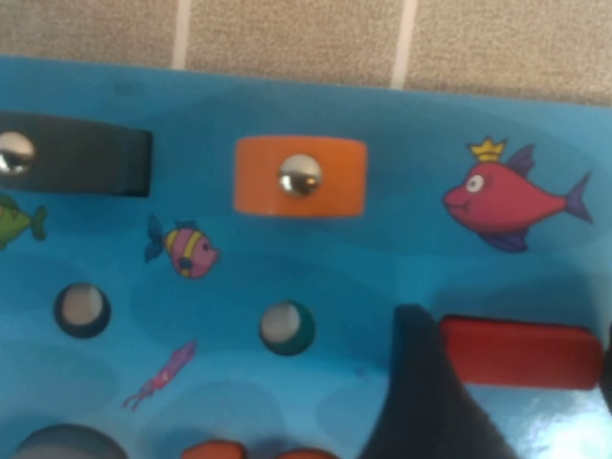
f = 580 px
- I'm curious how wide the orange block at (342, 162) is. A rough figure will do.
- 13 mm
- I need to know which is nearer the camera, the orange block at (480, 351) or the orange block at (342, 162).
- the orange block at (342, 162)
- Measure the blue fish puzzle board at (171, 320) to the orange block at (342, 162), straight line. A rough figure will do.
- 59 mm
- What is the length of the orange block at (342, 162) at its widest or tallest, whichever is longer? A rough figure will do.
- 23 mm
